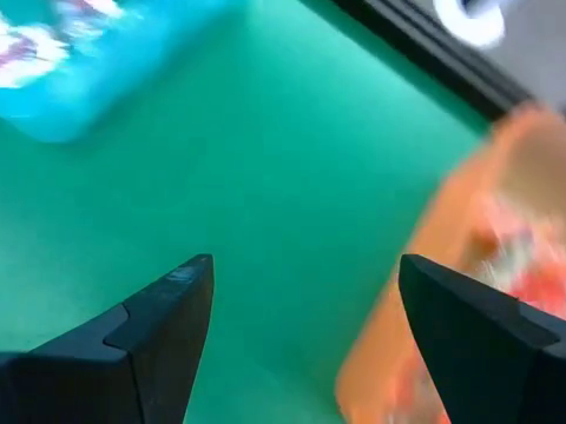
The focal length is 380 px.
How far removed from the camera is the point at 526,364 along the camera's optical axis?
63 millimetres

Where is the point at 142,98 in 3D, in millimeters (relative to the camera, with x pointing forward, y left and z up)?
(220, 81, 66)

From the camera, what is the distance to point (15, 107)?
0.153m

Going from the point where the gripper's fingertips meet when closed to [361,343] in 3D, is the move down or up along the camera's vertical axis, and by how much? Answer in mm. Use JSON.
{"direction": "down", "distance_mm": 52}

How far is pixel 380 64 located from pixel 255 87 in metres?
0.092

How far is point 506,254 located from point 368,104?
0.412 feet

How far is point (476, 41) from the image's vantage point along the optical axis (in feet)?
0.972

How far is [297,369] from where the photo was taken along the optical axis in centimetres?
19.8

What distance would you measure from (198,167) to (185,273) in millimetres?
136

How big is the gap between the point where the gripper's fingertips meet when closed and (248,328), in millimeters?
103

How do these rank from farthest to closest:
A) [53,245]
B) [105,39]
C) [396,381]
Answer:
1. [53,245]
2. [105,39]
3. [396,381]

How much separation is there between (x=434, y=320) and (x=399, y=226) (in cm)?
14.9

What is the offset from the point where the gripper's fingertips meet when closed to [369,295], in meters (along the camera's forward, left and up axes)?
(0.108, -0.039, -0.029)

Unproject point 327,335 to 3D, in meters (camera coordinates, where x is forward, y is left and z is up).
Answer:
(0.207, -0.024, -0.066)

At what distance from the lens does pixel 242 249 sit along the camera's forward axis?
0.688ft

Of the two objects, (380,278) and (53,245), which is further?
(380,278)

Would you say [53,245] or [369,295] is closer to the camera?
[53,245]

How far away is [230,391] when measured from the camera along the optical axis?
189 millimetres

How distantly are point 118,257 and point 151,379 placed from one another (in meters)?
0.144

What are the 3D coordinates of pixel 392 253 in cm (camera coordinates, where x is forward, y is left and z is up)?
(22.8, -6.4, -2.5)

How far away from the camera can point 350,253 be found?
0.222 m

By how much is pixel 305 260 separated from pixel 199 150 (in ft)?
0.286

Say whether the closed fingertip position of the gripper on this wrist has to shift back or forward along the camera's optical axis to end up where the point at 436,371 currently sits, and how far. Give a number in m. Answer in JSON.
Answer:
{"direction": "back", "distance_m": 0.020}

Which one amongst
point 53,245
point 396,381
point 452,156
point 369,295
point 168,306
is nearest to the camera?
point 168,306

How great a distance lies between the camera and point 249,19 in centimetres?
25.2

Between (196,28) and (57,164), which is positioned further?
(196,28)

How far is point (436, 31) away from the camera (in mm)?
264
